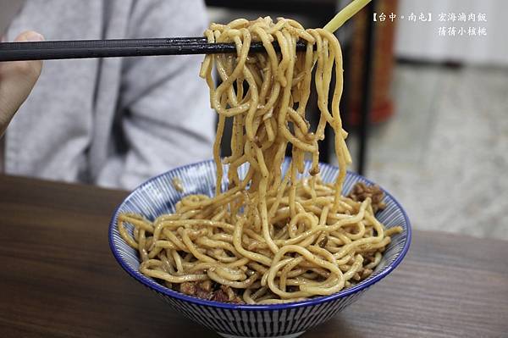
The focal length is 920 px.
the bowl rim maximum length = 17.0 centimetres
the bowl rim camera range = 54.1 centimetres
